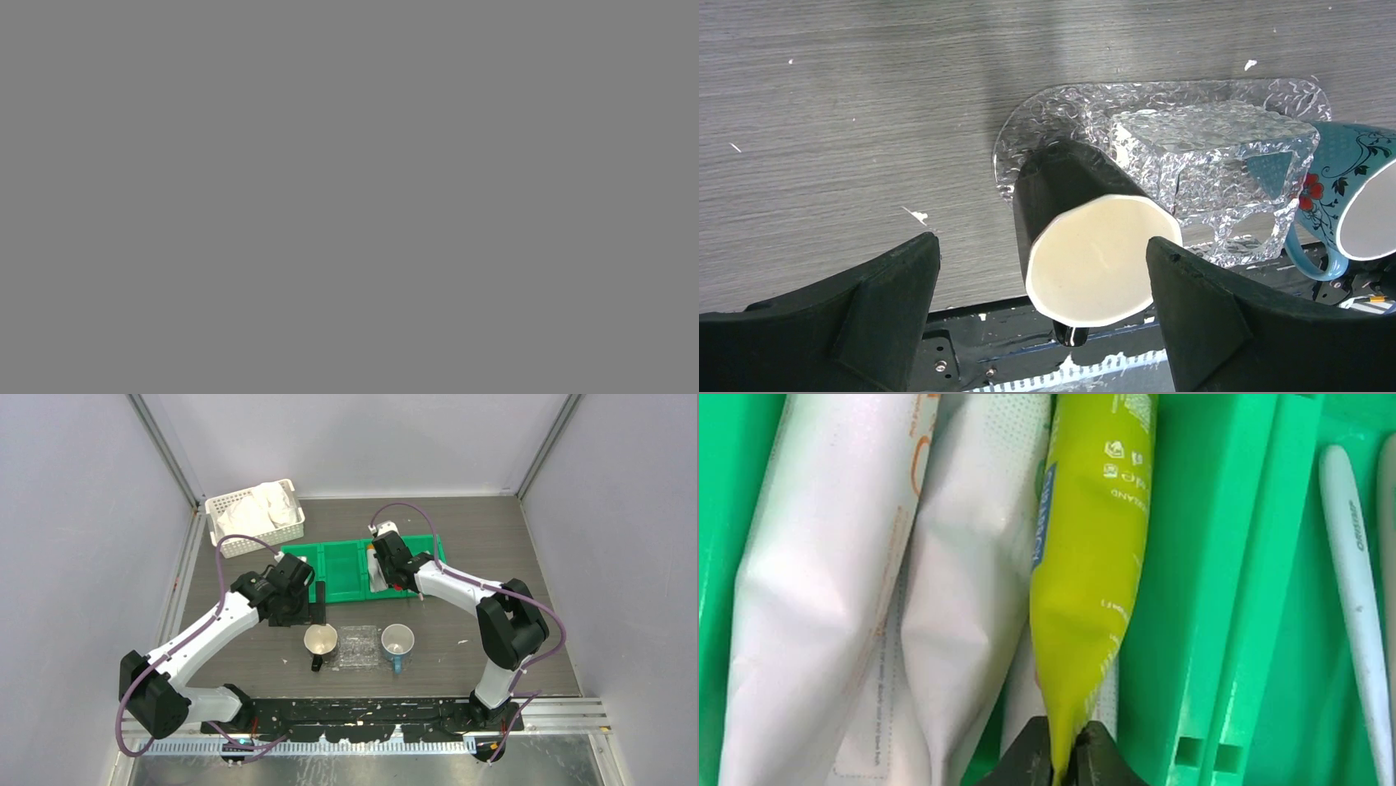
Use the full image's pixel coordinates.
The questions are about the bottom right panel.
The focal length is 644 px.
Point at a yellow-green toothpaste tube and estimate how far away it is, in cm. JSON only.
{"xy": [1088, 513], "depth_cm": 15.1}
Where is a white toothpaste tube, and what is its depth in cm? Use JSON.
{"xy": [832, 543], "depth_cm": 13.3}
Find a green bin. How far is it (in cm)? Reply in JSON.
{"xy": [1227, 513], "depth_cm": 14.7}
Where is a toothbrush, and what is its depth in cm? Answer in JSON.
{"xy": [1353, 543], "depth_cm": 21.9}
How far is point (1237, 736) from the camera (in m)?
0.151
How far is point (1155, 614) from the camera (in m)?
0.164
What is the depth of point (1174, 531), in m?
0.162
